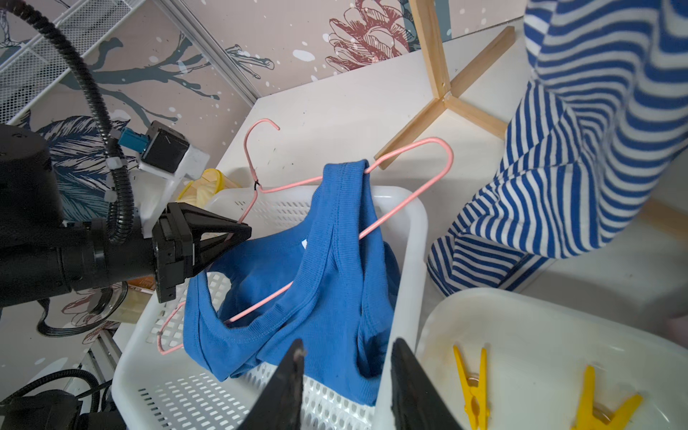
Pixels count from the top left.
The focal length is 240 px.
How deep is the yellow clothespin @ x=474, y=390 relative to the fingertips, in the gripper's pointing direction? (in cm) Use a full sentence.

The forward distance from the fingertips along the gripper's axis to the yellow clothespin @ x=474, y=390 is 6 centimetres.

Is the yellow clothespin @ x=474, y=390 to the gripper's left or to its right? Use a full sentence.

Relative to the end effector, the yellow clothespin @ x=474, y=390 falls on the right.

